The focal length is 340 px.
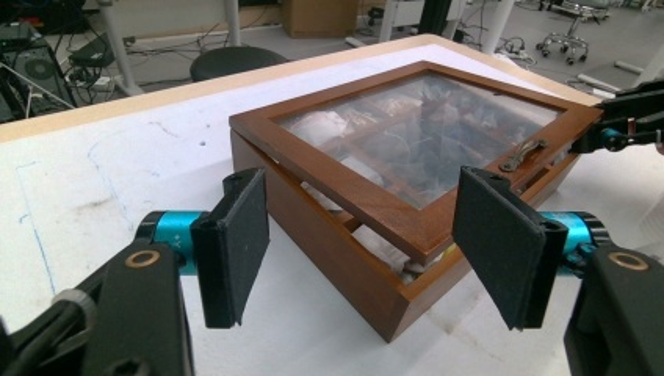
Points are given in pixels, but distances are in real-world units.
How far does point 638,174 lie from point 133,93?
179.1 cm

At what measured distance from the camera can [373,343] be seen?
8.17 inches

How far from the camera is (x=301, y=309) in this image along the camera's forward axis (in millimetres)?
220

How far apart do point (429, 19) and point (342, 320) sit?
1.727 metres

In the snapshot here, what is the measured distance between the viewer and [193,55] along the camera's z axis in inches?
83.46

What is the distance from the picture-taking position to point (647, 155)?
419 millimetres

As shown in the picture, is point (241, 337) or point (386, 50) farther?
point (386, 50)

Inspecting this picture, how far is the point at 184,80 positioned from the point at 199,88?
1594mm

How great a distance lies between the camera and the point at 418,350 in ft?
0.680

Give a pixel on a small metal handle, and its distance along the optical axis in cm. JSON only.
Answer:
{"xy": [522, 154], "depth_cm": 24.9}

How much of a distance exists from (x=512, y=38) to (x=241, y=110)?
3401 millimetres

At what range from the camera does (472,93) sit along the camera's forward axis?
364 millimetres

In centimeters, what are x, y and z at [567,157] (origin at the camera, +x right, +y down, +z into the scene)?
(21.0, -2.6, 29.8)

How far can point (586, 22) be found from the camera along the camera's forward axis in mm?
3770

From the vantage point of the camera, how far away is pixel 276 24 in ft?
8.995

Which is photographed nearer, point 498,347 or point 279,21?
point 498,347

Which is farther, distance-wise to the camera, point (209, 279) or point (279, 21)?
point (279, 21)

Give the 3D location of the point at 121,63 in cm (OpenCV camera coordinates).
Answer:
(-94.6, -55.6, 152.0)
